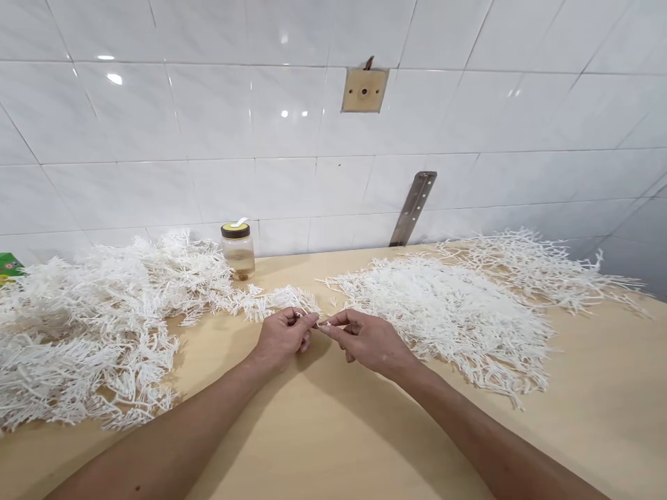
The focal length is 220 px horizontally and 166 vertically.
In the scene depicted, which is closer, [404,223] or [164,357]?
[164,357]

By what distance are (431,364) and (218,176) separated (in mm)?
629

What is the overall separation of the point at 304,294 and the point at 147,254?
34.4cm

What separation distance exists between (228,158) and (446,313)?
24.12 inches

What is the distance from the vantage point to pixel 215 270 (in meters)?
0.436

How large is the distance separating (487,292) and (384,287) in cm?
23.0

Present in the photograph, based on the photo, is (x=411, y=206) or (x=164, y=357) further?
(x=411, y=206)

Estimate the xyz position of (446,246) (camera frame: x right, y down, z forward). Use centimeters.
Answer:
(34.3, -1.6, 85.4)

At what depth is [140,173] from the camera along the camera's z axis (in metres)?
0.388

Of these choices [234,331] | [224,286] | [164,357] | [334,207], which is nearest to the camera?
[164,357]

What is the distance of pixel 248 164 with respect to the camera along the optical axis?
47.9cm

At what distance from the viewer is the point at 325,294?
20.55 inches

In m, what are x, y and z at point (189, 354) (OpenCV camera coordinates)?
(-0.234, 0.235, 0.315)

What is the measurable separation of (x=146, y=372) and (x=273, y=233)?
1.590 ft

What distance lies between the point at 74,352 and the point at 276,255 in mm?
522

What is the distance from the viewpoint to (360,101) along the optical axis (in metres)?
0.497

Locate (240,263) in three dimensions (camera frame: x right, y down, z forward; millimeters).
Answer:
(-224, 44, 505)

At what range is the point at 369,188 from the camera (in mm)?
659

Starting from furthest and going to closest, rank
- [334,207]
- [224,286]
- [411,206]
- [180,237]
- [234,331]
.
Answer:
[411,206]
[334,207]
[180,237]
[224,286]
[234,331]

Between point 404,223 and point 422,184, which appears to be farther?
point 404,223

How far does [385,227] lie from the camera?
77.3 centimetres

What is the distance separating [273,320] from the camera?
34.5 cm

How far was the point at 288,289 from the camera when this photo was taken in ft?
1.373
